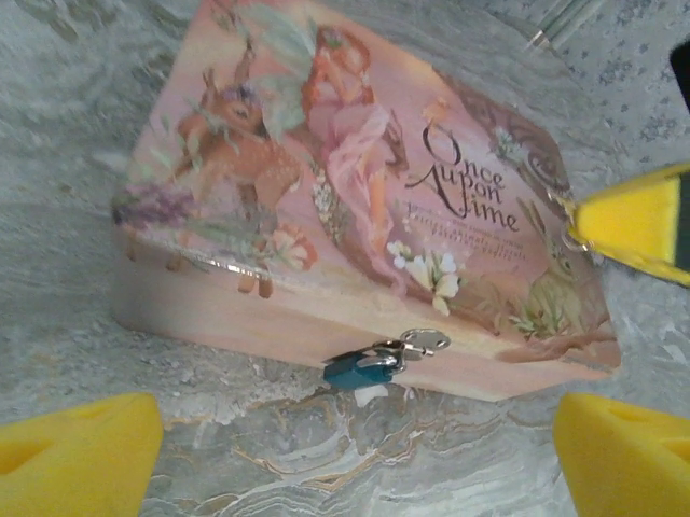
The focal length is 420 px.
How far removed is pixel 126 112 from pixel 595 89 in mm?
707

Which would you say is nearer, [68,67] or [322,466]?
[322,466]

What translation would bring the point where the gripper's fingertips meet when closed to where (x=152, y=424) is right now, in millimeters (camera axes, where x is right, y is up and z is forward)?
(-44, -2, 0)

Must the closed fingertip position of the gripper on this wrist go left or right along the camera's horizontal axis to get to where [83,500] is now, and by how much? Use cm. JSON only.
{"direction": "left", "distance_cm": 4.5}

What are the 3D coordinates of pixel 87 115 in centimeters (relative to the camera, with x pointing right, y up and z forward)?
(-13.6, 7.6, 22.4)

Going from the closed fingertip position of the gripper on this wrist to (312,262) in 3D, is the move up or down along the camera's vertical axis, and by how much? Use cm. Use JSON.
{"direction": "up", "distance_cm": 3.3}

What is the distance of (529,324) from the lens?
7.47 inches

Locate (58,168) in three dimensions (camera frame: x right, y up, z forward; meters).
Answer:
(-0.139, 0.044, 0.205)

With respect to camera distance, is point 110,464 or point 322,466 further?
point 322,466

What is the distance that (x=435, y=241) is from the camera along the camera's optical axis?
7.20 inches

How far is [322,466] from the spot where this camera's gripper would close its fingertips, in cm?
12.8

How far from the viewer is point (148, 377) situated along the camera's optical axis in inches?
7.24

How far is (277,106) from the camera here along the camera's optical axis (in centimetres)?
17.3

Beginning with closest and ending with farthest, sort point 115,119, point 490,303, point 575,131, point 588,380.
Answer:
point 490,303 < point 115,119 < point 588,380 < point 575,131

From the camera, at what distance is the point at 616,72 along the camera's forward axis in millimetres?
646

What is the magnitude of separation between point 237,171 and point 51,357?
0.109 m

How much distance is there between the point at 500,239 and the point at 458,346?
0.061m

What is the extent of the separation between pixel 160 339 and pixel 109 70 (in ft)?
0.534

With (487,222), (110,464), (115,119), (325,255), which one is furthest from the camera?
(115,119)

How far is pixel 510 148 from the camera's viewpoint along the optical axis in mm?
254

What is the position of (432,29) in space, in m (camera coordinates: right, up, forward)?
(0.103, 0.261, 0.477)

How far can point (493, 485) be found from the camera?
0.797 ft

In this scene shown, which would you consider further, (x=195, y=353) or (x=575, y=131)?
(x=575, y=131)

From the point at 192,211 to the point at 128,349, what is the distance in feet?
0.290

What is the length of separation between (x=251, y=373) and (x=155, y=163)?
0.374 feet

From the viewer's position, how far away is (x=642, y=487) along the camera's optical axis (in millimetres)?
67

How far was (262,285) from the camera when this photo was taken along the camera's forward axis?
0.141m
